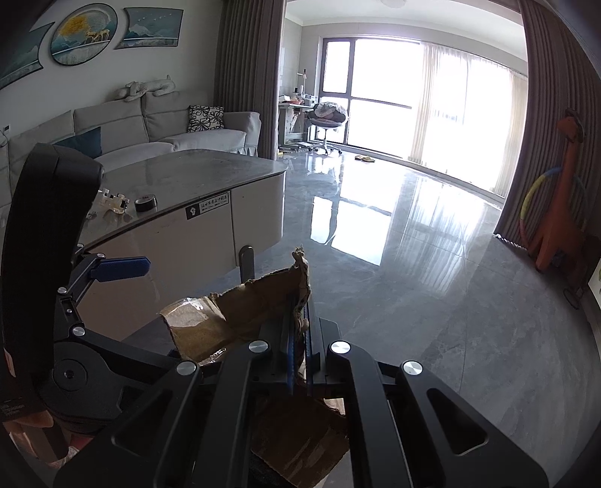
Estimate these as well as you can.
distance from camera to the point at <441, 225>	143cm
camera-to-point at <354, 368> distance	7cm
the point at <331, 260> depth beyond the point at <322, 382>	92cm
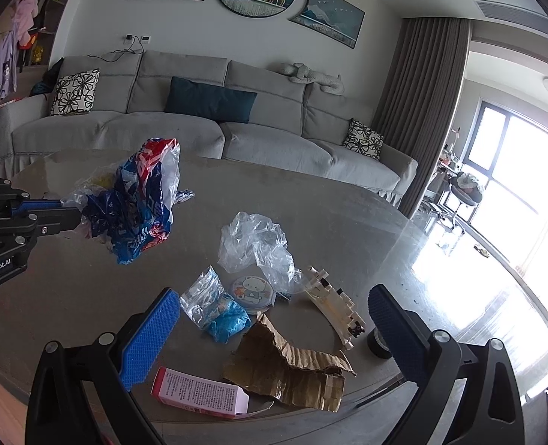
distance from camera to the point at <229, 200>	48cm
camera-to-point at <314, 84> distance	180cm
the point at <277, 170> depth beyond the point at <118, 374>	70cm
